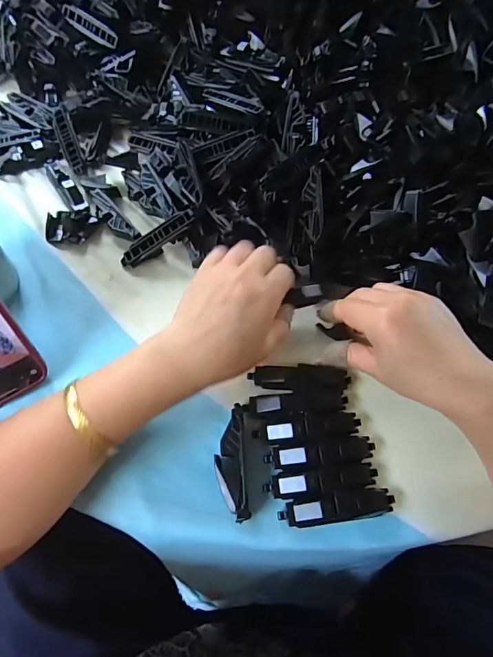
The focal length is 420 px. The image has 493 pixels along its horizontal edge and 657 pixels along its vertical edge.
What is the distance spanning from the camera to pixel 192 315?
286mm

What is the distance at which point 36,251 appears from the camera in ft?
1.285

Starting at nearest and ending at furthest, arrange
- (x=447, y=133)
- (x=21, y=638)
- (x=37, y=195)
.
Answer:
(x=21, y=638) < (x=447, y=133) < (x=37, y=195)

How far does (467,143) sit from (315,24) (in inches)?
8.51

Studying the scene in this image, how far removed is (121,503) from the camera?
29.3 cm

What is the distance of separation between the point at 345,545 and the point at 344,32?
1.672 ft

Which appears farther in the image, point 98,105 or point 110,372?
point 98,105

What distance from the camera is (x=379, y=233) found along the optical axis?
397 mm

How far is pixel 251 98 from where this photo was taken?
0.443 metres

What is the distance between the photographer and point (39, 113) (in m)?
0.465

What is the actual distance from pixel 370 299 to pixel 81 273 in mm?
254

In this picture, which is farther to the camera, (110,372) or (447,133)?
(447,133)

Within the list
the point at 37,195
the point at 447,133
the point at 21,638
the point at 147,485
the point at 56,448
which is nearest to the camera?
the point at 56,448

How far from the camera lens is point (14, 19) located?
48.9 centimetres

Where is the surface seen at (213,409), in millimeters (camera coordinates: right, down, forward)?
(-26, 62, 324)

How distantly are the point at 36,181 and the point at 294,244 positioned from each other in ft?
0.916

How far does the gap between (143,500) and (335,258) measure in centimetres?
25.1

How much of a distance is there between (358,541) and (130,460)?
0.172 meters

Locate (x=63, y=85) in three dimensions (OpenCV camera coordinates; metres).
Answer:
(-0.221, -0.293, 0.507)

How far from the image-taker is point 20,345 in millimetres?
312

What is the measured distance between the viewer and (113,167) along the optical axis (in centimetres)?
44.7

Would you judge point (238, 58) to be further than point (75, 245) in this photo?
Yes

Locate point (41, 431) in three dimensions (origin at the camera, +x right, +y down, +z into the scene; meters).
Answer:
(-0.127, 0.064, 0.262)
